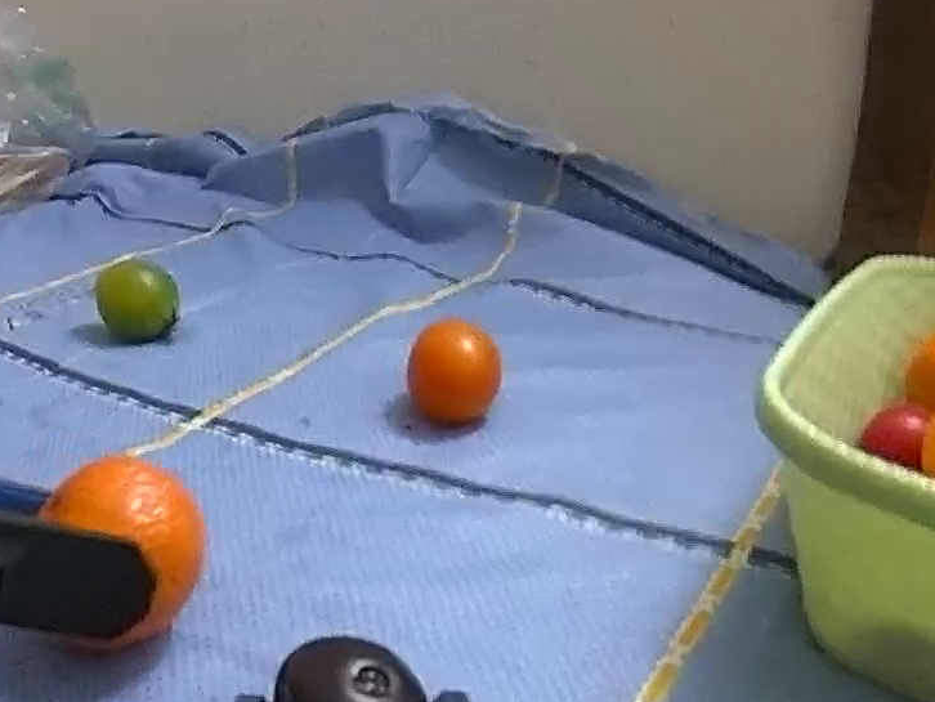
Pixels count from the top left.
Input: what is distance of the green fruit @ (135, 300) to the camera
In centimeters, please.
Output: 33.8 cm
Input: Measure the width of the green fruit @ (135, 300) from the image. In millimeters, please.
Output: 31 mm
